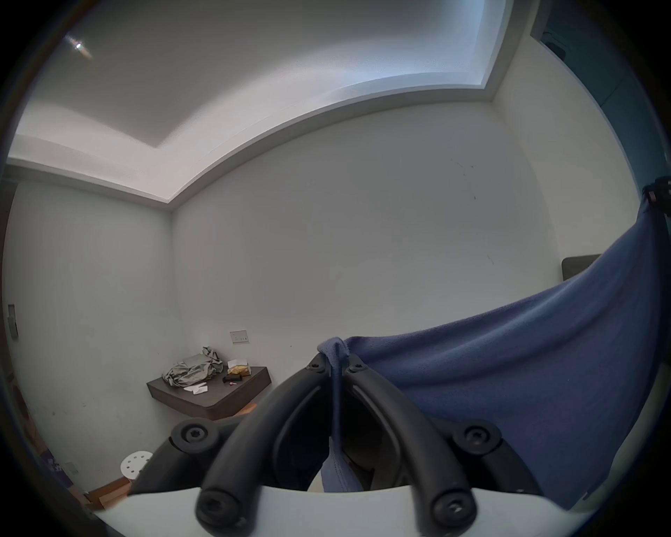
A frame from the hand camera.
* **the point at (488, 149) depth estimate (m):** 1.0
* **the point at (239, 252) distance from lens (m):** 1.4
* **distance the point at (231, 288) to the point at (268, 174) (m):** 0.9
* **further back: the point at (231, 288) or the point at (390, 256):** point at (231, 288)
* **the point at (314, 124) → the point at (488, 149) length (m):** 1.3
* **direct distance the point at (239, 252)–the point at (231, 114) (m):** 1.2
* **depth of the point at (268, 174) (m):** 1.3
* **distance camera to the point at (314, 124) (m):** 1.2
